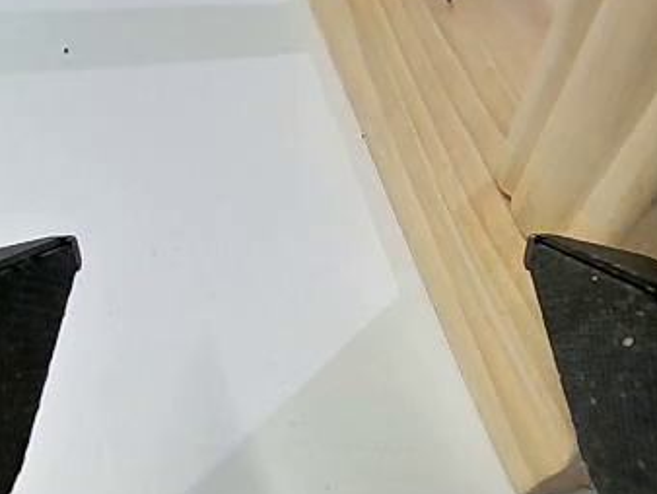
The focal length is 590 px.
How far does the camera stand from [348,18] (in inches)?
8.09

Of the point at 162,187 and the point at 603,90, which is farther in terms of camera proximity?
the point at 162,187

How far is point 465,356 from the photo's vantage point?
0.145 meters

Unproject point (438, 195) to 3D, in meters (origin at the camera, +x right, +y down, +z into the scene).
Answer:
(0.029, -0.014, 0.157)

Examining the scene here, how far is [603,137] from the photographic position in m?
0.113

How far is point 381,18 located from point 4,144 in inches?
5.22

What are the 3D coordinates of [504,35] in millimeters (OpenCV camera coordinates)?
(62, -74, 204)

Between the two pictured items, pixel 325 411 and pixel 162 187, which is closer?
pixel 325 411

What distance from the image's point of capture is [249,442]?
0.436 feet

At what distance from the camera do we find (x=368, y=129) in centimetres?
19.2

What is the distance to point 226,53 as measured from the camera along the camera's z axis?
223 millimetres

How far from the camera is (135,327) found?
14.8 centimetres

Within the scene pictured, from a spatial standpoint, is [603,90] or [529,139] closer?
[603,90]

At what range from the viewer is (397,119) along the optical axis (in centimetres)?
17.6

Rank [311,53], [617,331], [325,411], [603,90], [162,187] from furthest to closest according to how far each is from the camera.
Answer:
1. [311,53]
2. [162,187]
3. [325,411]
4. [603,90]
5. [617,331]

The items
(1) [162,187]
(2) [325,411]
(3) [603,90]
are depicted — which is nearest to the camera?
(3) [603,90]

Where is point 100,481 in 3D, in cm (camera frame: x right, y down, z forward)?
(-4.7, 4.8, 12.5)

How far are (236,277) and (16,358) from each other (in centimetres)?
8.2

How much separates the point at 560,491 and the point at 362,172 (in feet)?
0.337

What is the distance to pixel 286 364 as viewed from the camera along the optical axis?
5.73 inches

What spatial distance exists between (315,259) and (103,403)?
0.065 metres

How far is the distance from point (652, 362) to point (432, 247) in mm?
87

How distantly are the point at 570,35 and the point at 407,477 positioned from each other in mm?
99
